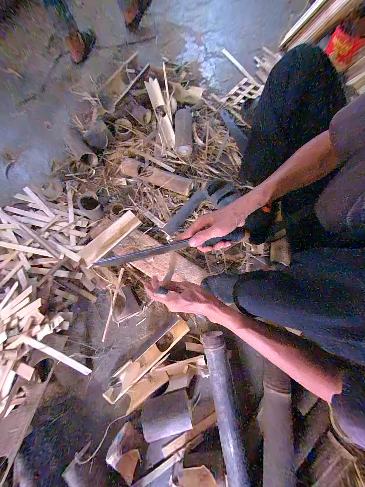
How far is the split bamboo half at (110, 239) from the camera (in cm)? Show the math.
Endpoints: (82, 260), (135, 216)
Real size ≈ 25.1 cm
Size in the image = √((135 − 82)² + (260 − 216)²) = 69 px
Focal length ≈ 160 px
Distance from the camera = focal length × real size / size in the image = 160 × 25.1 / 69 = 58.2 cm
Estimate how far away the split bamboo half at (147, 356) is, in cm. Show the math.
Endpoints: (104, 398), (183, 319)
Real size ≈ 36.5 cm
Size in the image = √((183 − 104)² + (398 − 319)²) = 112 px
Distance from the camera = focal length × real size / size in the image = 160 × 36.5 / 112 = 52.1 cm
